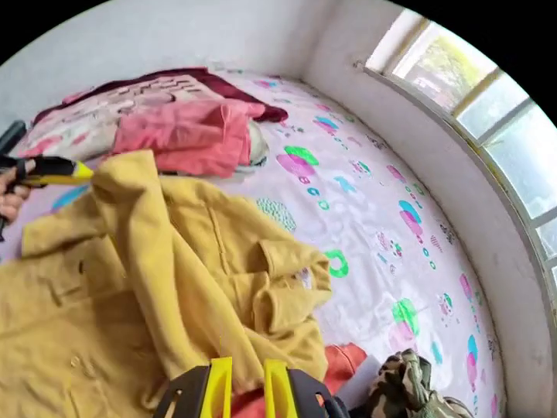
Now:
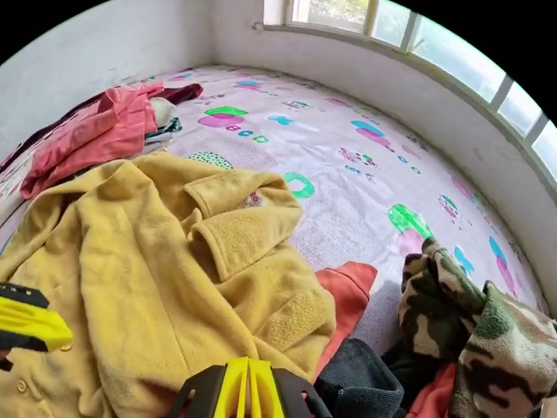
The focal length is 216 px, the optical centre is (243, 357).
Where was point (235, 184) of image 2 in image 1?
[297, 257]
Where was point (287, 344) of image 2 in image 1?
hidden
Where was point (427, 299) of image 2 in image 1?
[390, 387]
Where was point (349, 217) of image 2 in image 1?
[363, 303]
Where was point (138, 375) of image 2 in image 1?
hidden
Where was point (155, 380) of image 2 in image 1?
hidden
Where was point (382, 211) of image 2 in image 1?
[390, 303]
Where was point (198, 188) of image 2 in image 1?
[271, 249]
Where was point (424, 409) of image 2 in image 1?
out of view
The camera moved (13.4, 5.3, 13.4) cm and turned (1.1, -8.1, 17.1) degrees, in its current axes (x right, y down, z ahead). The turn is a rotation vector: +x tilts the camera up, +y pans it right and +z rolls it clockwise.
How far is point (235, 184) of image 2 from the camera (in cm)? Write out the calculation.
Same point in image 1: (297, 257)
Lens distortion: too large to triangulate
Depth by eye ≈ 32.5 cm
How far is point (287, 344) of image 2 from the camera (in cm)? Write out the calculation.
Same point in image 1: hidden, so can't triangulate
Depth by eye ≈ 26.6 cm
